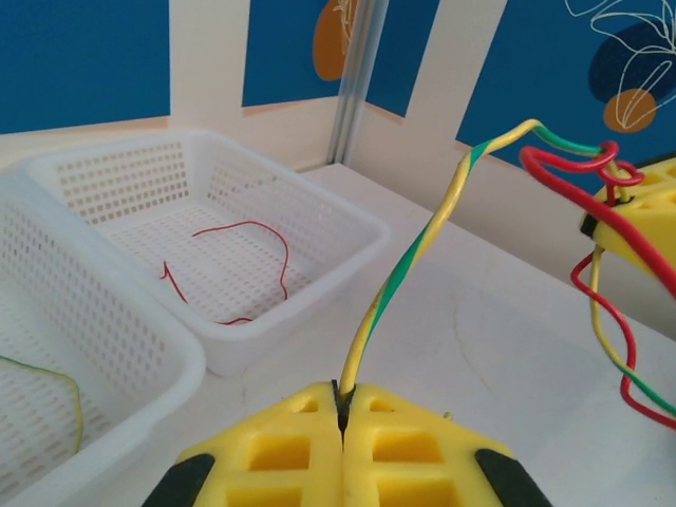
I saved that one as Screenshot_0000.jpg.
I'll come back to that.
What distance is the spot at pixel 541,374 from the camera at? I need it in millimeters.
482 millimetres
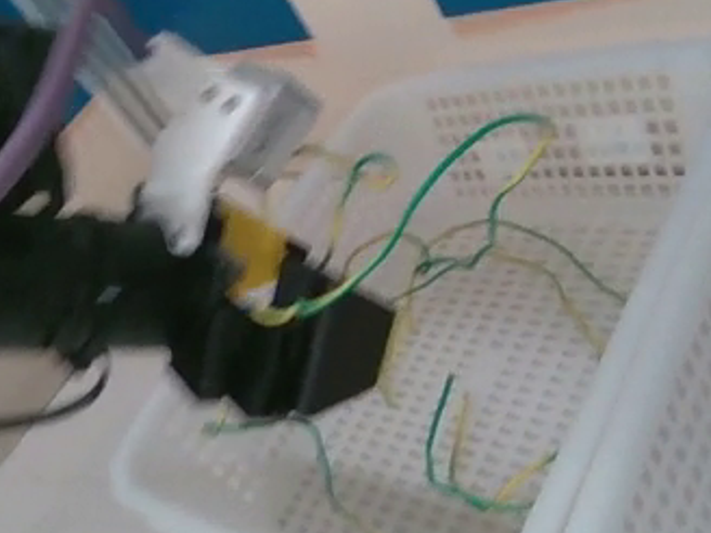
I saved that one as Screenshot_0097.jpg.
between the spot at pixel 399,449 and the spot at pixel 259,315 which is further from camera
the spot at pixel 399,449
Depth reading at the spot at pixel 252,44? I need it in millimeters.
717 millimetres
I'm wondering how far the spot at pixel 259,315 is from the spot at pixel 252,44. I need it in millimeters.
443 millimetres
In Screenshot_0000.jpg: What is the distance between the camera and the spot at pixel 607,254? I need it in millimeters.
657 millimetres
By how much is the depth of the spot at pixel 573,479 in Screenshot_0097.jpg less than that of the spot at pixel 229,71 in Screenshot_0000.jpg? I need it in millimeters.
270 millimetres
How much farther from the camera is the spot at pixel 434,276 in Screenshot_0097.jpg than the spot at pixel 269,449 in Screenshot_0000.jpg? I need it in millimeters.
527 millimetres
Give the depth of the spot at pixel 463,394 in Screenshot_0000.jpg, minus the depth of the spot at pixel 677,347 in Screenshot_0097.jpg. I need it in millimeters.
79 millimetres
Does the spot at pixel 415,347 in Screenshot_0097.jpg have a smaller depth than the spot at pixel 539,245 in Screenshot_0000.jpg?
yes
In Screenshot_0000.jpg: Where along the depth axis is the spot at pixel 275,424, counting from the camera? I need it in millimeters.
73 millimetres
